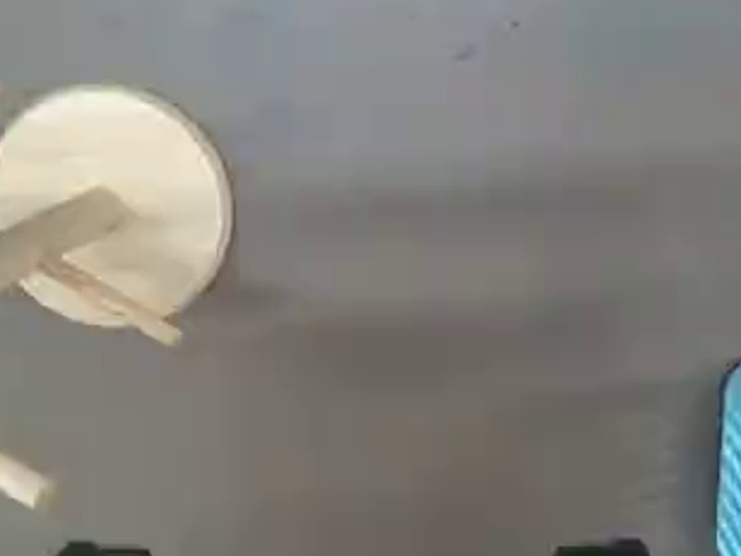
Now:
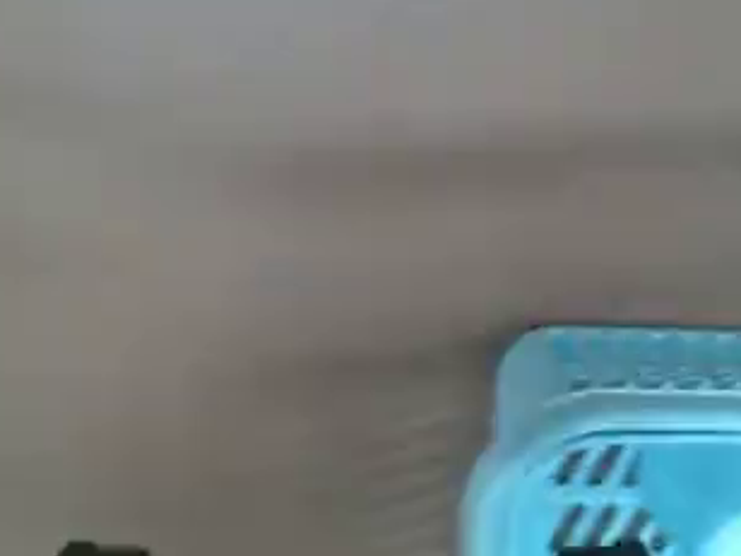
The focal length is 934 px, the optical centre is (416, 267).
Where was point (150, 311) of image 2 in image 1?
[453, 360]
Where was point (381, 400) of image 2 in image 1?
[630, 420]
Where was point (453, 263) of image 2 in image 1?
[686, 310]
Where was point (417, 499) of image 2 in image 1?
[657, 498]
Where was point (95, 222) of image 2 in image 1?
[413, 294]
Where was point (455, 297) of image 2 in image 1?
[688, 336]
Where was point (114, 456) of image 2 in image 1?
[420, 477]
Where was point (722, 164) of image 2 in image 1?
out of view
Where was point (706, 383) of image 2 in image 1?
out of view
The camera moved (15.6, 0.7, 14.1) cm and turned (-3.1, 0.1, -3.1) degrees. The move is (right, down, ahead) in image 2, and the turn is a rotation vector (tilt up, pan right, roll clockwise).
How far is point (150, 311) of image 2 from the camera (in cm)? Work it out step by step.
In image 1: (453, 360)
Lens distortion: small
Corrected for the turn = (453, 360) rotated by (3.1, -0.1, 3.1) degrees = (448, 311)
Shift in x = 448 - 150 = 298 px
Pixels from centre = 448 - 416 = 32 px
Depth = (focal length * move right - pixels from centre * move ahead) / shift = (934 * 15.6 - 32 * 14.1) / 298 = (14570.4 - 451.2) / 298 = 14119.2 / 298 = 47.4 cm
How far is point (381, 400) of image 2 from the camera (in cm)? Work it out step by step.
In image 1: (630, 420)
Lens distortion: small
Corrected for the turn = (630, 420) rotated by (3.1, -0.1, 3.1) degrees = (619, 380)
Shift in x = 619 - 381 = 238 px
Pixels from centre = 619 - 416 = 203 px
Depth = (focal length * move right - pixels from centre * move ahead) / shift = (934 * 15.6 - 203 * 14.1) / 238 = (14570.4 - 2862.3) / 238 = 11708.1 / 238 = 49.2 cm
